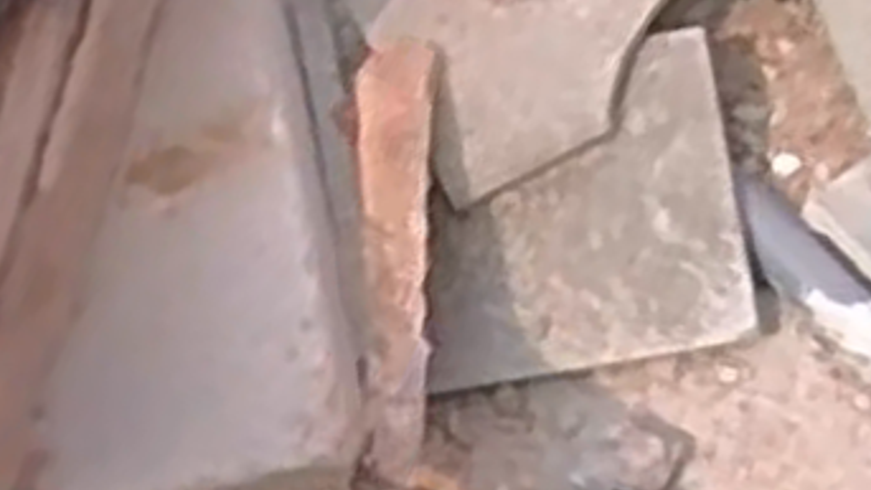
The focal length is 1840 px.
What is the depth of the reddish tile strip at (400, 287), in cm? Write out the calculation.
Endpoints: (398, 40), (382, 480)
Physical size ≈ 14.9 cm
Size in the image = √((398 − 382)² + (480 − 40)²) = 440 px
Depth = focal length × physical size / size in the image = 1840 × 14.9 / 440 = 62.3 cm
